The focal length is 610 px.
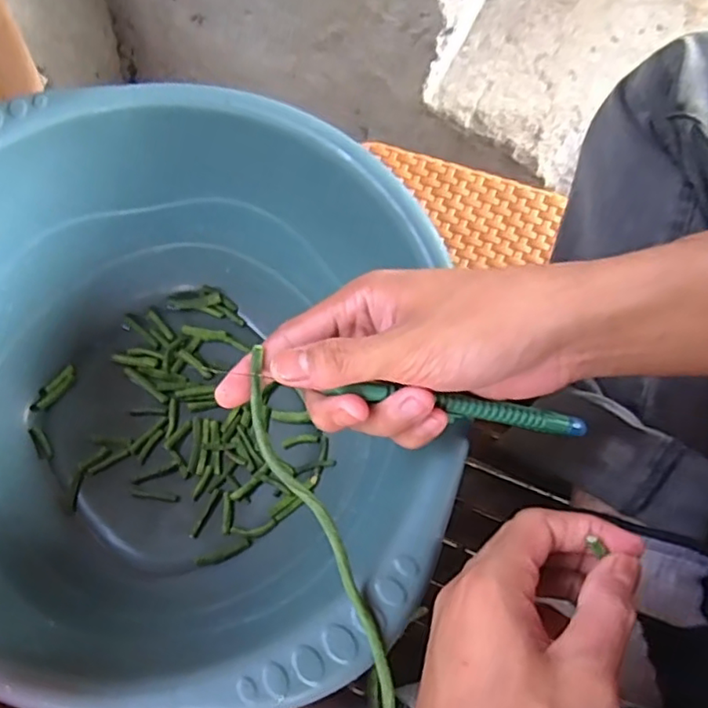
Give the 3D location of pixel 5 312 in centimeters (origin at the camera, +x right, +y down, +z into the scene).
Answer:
(-25.2, -2.9, 41.4)

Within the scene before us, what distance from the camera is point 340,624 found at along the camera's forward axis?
27.0 cm

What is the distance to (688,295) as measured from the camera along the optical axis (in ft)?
0.877

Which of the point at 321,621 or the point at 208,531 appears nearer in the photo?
the point at 321,621

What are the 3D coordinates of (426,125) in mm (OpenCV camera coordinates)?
(92, -320, 983)

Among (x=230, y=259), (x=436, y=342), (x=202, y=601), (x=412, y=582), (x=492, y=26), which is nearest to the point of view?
(x=436, y=342)

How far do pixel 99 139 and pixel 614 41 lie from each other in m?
0.869

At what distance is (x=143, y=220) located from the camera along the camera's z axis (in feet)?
1.450

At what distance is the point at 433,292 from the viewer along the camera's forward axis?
26.5 centimetres

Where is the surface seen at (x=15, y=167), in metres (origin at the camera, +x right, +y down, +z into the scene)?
(-0.212, -0.114, 0.371)

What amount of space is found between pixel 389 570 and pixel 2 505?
27.5 cm

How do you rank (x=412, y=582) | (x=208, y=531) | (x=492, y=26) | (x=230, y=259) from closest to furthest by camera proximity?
1. (x=412, y=582)
2. (x=208, y=531)
3. (x=230, y=259)
4. (x=492, y=26)

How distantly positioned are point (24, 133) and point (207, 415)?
0.218 metres

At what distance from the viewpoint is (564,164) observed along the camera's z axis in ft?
3.156

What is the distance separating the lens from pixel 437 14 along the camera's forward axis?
0.832 meters

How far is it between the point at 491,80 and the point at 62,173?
739 mm

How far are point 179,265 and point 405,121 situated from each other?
2.016 feet

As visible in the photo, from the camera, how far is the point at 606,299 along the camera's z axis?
0.262 metres

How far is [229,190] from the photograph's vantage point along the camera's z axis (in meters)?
0.432

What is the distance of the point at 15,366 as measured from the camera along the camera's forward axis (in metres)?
0.429

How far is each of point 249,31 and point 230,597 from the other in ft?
2.872

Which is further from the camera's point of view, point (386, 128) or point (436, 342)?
point (386, 128)

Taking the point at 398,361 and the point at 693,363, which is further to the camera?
the point at 693,363
